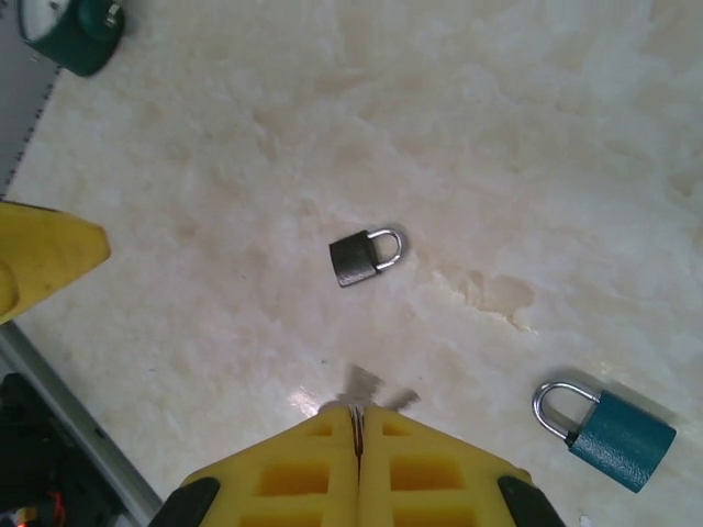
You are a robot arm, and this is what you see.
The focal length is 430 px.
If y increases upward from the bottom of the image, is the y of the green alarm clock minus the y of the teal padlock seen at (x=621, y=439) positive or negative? Positive
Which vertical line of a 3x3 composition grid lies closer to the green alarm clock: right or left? Left
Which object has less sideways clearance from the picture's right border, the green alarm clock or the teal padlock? The teal padlock
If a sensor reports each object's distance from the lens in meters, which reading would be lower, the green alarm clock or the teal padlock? The teal padlock
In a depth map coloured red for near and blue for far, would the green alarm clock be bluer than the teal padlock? Yes
